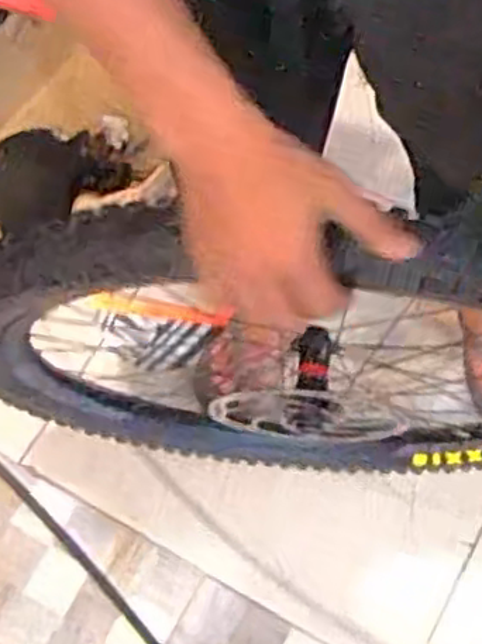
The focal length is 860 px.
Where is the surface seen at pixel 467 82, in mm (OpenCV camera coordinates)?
(169, -179, 622)

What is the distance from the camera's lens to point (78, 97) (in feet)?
4.587

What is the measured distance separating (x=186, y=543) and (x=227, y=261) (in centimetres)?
75.9

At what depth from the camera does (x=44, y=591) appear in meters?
1.207

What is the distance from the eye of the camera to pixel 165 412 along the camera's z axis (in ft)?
3.525

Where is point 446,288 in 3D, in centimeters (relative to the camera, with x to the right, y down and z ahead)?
(13.7, -2.3, 56.5)

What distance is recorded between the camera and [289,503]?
1192 millimetres

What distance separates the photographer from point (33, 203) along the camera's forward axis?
1.361 m

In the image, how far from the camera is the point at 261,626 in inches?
45.58

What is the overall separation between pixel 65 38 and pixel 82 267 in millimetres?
876

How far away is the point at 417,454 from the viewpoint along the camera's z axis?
1106mm

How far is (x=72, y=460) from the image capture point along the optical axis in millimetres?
1244

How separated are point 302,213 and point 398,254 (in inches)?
2.58

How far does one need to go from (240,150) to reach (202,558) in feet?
2.674

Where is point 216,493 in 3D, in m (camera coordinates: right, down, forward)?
(-0.029, 0.234, 1.208)

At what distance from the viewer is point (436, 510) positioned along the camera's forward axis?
115.9cm
